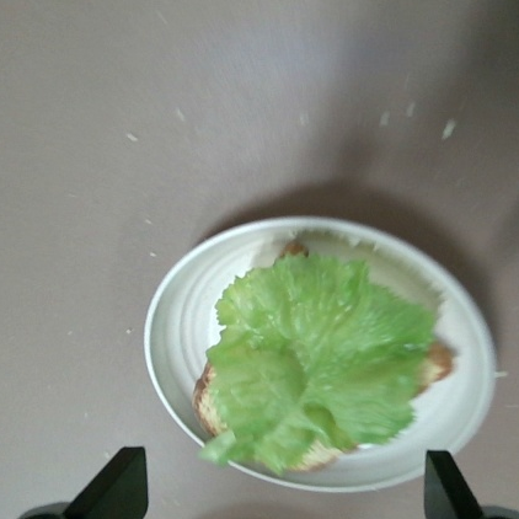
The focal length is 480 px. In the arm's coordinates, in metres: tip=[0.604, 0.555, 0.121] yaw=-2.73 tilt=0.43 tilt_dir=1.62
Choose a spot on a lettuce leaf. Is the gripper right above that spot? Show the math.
Lettuce leaf: at (317, 356)
Going straight down, the gripper lands at: (323, 331)
Offset right in the picture ≈ -0.003 m
Offset up in the picture ≈ -0.013 m
Picture right, in the arm's axes = (cos(yaw), sin(yaw)) = (cos(-2.73), sin(-2.73)) = (-0.916, -0.400)
Picture up, in the arm's axes = (-sin(yaw), cos(yaw)) = (0.400, -0.916)
Move = offset right * picture right + offset up * picture up = -0.003 * (-0.916, -0.400) + (-0.013) * (0.400, -0.916) = (-0.002, 0.013) m
Target = tip + move = (0.604, 0.555) + (-0.002, 0.013) = (0.602, 0.568) m
Length of the move = sqrt((-0.002)^2 + 0.013^2) = 0.013 m
Lined up (within 0.02 m)? 0.013 < 0.02, so yes
